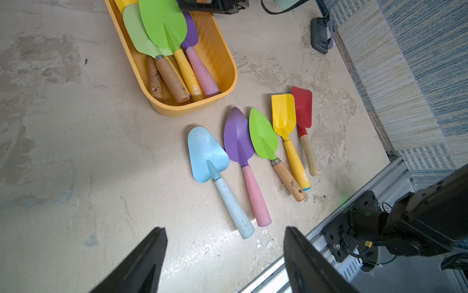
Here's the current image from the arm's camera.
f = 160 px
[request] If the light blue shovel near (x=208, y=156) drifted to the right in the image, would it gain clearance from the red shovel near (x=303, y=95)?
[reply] no
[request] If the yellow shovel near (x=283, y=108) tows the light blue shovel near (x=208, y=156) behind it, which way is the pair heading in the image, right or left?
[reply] right
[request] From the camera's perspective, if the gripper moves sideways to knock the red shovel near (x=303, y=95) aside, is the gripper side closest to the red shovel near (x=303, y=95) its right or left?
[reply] right
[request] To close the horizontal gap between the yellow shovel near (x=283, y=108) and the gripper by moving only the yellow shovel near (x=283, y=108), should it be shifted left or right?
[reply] left
